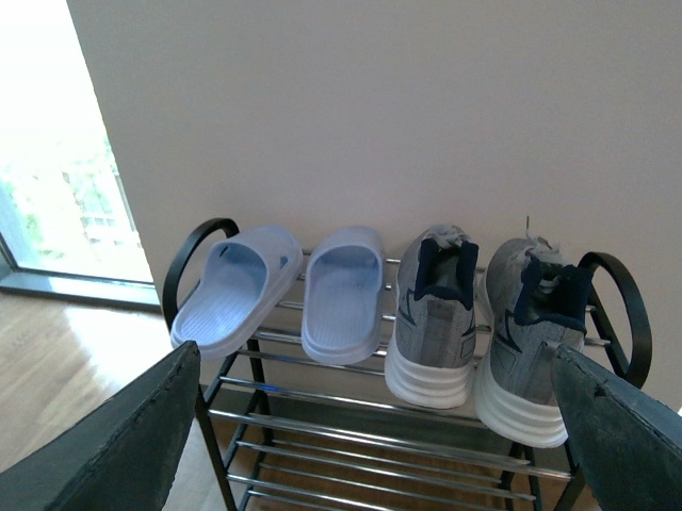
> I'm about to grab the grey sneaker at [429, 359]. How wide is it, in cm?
7.1 centimeters or so.
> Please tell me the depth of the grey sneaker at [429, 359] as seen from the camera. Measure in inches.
Depth: 14.1 inches.
